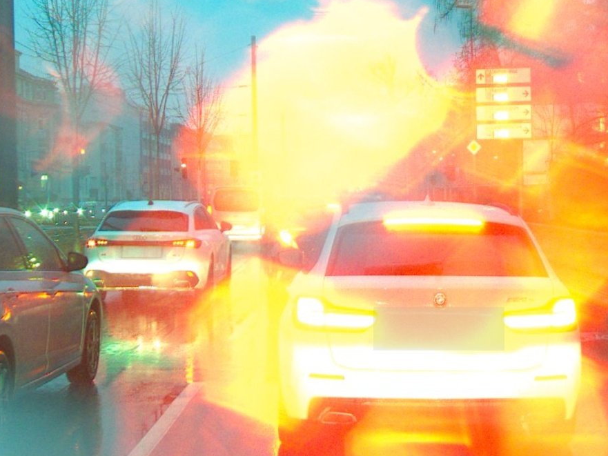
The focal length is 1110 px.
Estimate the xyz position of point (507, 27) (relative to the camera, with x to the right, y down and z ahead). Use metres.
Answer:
(5.57, -5.22, 30.11)

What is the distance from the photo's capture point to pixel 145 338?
15.8 m

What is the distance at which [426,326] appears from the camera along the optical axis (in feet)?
20.0

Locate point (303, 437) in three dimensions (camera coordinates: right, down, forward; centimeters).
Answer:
(0, 108, 604)

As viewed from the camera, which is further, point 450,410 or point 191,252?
point 191,252

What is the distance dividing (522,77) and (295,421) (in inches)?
1206

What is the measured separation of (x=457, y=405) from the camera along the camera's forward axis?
6.05m

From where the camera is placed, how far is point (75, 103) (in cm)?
2431

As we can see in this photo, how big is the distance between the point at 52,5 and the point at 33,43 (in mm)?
914

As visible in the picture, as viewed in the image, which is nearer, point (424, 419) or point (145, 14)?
point (424, 419)

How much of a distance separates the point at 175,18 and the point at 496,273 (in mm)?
29212

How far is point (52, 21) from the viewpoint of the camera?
24.3 m

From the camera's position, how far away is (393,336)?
6119 millimetres

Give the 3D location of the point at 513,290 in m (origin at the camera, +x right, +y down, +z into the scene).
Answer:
(1.15, 0.33, 6.08)

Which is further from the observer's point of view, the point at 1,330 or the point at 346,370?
the point at 1,330

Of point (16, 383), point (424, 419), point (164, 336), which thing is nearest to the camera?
point (424, 419)

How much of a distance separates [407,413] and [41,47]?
63.5 feet

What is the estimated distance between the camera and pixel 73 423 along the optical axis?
7.75m

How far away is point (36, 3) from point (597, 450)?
65.2ft

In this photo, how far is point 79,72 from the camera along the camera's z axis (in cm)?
2445

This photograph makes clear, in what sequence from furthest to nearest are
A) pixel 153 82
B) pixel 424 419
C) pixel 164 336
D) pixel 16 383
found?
pixel 153 82
pixel 164 336
pixel 16 383
pixel 424 419

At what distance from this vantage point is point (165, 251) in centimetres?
1580

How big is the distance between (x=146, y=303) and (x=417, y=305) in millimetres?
10093
